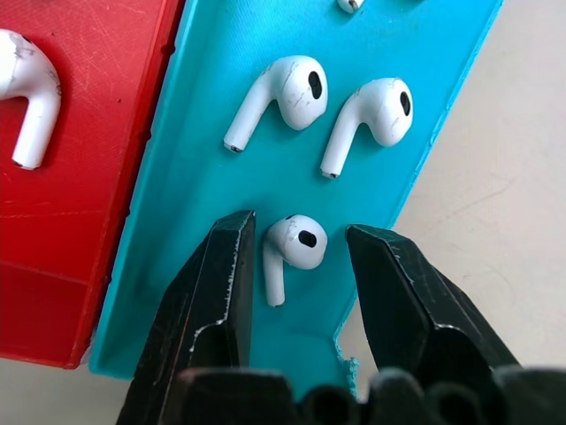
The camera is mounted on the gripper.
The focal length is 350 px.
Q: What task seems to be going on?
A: The gripper seems to be picking up or placing a white earbud.
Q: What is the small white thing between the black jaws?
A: A wireless earbud
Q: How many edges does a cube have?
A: A cube has 12 edges.
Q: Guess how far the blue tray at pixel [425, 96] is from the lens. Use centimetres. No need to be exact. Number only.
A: 10
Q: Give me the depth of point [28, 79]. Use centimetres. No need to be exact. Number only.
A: 8
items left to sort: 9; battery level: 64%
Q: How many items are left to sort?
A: 9 items
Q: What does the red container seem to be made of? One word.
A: Plastic
